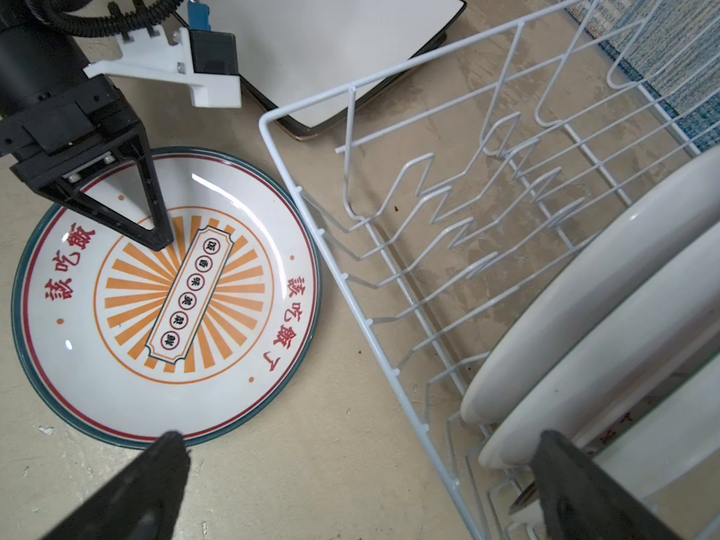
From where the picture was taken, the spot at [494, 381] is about 168 mm away.
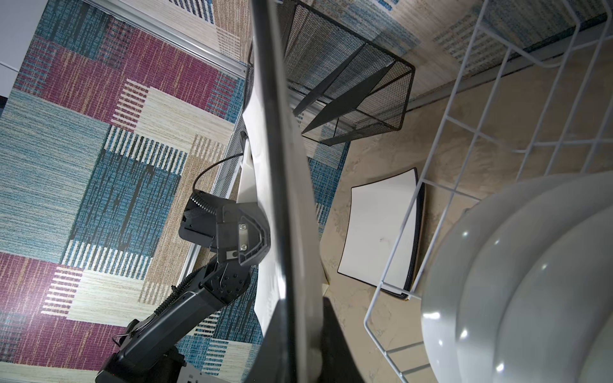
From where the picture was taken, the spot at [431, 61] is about 426 mm away.
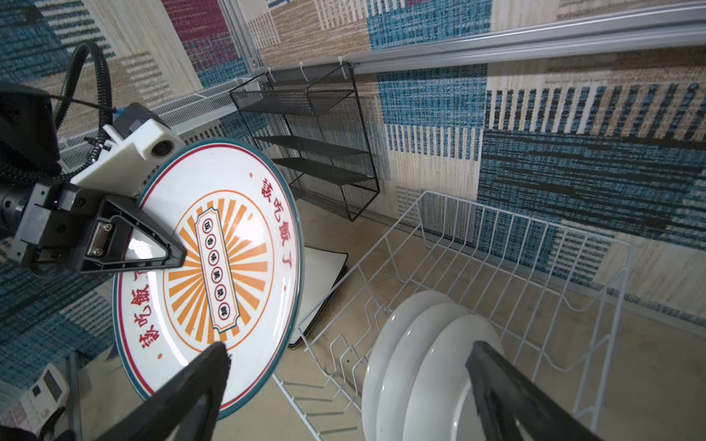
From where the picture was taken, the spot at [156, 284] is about 222 mm away.
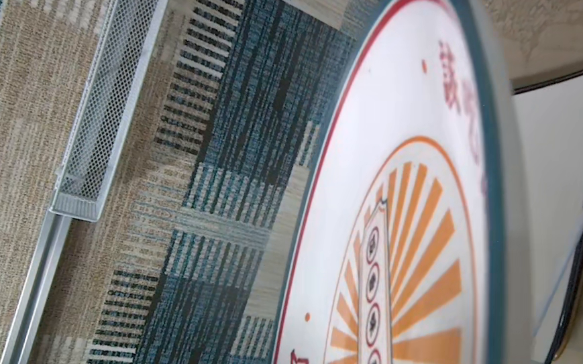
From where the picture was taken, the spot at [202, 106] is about 695 mm away.
